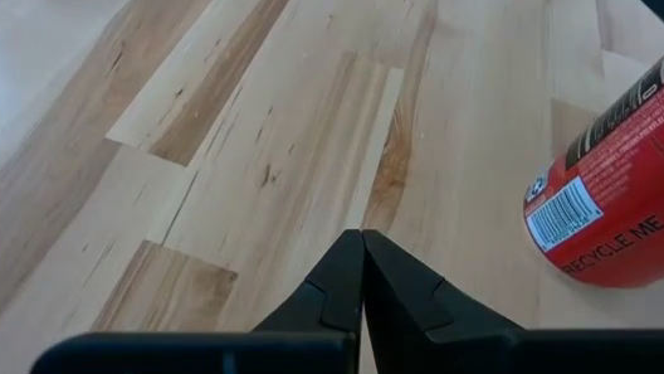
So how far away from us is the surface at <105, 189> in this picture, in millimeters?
The surface at <105, 189> sits about 182 mm away.
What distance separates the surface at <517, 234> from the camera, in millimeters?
204 mm.
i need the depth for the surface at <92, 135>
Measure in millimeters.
The camera is 195 mm from the surface at <92, 135>.
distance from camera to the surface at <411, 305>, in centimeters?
I'd say 6.6 cm.
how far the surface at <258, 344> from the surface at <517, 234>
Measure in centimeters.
~19.6 cm
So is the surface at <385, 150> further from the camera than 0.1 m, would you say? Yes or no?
Yes.
